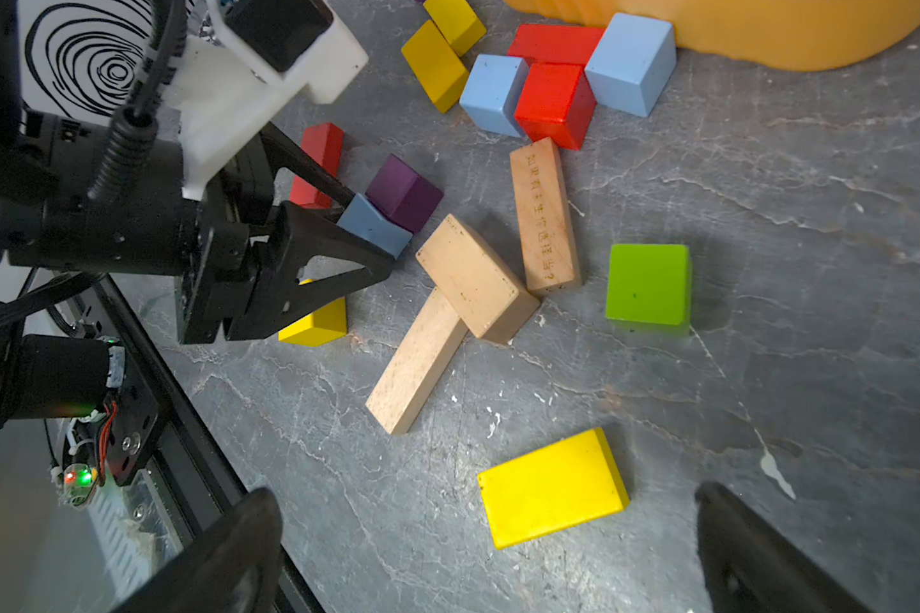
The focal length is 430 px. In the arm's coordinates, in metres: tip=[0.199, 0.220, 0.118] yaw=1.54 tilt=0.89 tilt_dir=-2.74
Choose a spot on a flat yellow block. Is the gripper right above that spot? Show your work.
Flat yellow block: pixel (552, 488)
Spot straight below the gripper: (596, 465)
Gap right in the image ≈ -0.019 m
Gap up in the image ≈ -0.010 m
Image right, in the arm's axes = (cos(yaw), sin(yaw)) = (cos(1.54), sin(1.54)) = (0.031, 1.000)
Image up, in the arm's axes = (-sin(yaw), cos(yaw)) = (-1.000, 0.031)
Move = gap right · image right + gap up · image up = -0.019 · (0.031, 1.000) + (-0.010) · (-1.000, 0.031) = (0.009, -0.019) m
New position = tip + move = (0.199, 0.220) + (0.009, -0.019) = (0.208, 0.201) m
Length of the move = √(0.009² + (-0.019)²) = 0.021 m
Lined up (within 0.02 m)? 0.021 ≥ 0.02, so no
